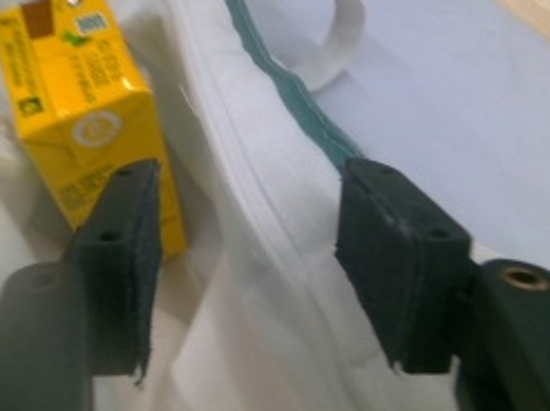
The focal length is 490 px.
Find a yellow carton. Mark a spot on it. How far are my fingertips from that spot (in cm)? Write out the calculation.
Where the fingertips would meet: at (245, 194), depth ~ 11.2 cm
Yellow carton: at (77, 88), depth ~ 14.2 cm
Forward = object depth - fingertip depth = 14.2 - 11.2 = 3.0 cm
Right of the fingertips ~ -4.7 cm
Down from the fingertips ~ -2.9 cm
Distance = sqrt(forward**2 + right**2 + down**2) = sqrt(3.0**2 + (-4.7)**2 + (-2.9)**2) = 6.3 cm
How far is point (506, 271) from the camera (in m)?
0.066
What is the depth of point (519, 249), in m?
0.232
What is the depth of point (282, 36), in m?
0.323
